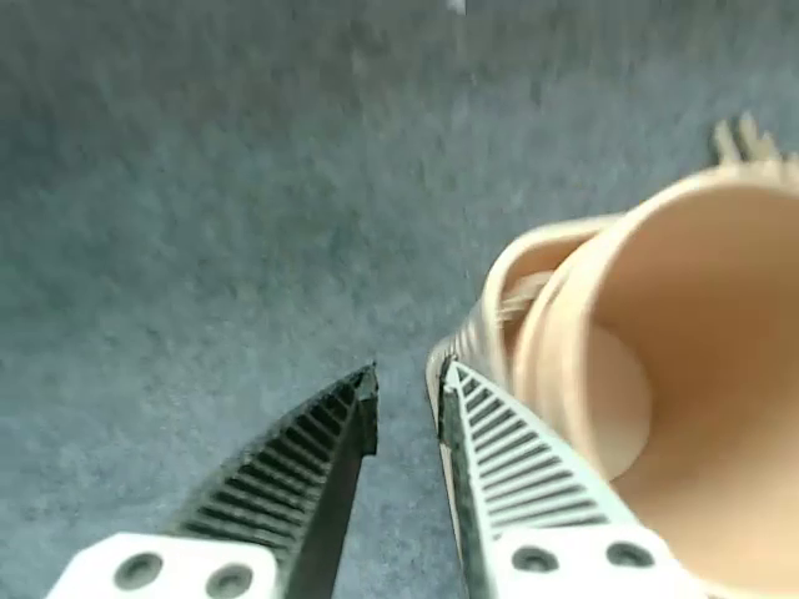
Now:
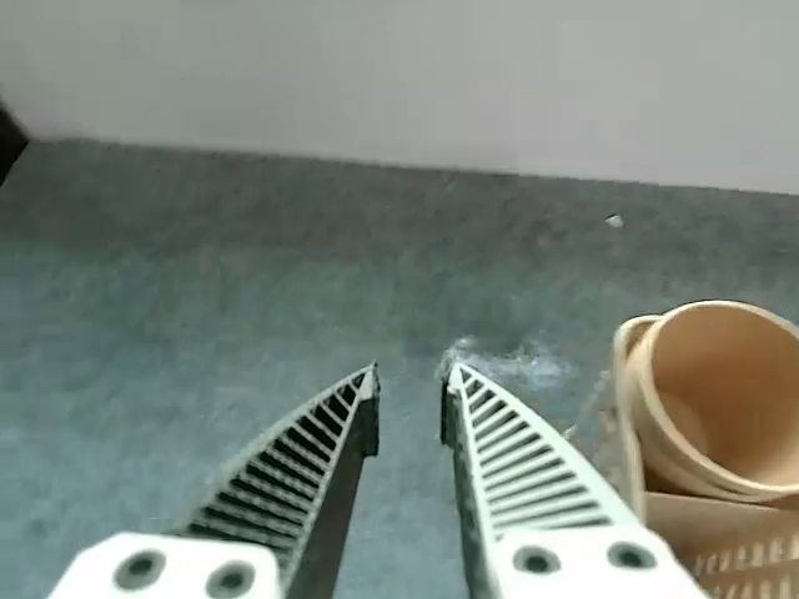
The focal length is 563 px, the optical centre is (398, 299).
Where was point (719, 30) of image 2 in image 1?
out of view
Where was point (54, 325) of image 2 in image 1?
out of view
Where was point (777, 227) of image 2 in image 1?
out of view
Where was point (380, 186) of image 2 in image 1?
[101, 39]
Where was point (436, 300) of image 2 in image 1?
[224, 201]
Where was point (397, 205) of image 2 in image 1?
[134, 63]
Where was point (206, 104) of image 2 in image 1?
out of view
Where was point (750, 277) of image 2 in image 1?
[649, 45]
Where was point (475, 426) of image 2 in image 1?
on the gripper
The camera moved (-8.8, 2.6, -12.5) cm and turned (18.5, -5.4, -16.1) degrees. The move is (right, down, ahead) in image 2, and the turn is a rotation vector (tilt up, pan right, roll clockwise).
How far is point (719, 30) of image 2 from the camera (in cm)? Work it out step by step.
Same point in image 1: out of view, so can't triangulate
Depth by eye ≈ 38.5 cm
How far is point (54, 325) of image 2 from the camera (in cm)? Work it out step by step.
Same point in image 1: out of view, so can't triangulate
Depth by eye ≈ 44.1 cm
